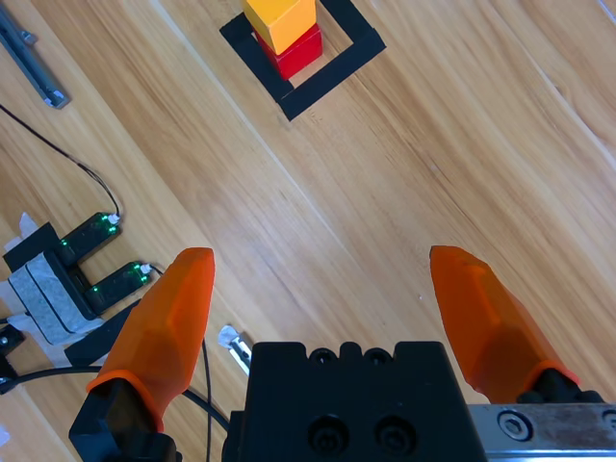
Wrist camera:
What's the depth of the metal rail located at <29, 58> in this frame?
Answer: Approx. 32.3 cm.
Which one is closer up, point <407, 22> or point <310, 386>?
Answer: Point <310, 386>.
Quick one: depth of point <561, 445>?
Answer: Approx. 7.1 cm.
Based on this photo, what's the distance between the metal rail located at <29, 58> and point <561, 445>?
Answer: Approx. 43.0 cm.
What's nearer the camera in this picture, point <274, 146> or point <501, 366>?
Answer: Point <501, 366>.
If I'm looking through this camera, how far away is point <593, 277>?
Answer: Approx. 30.9 cm.
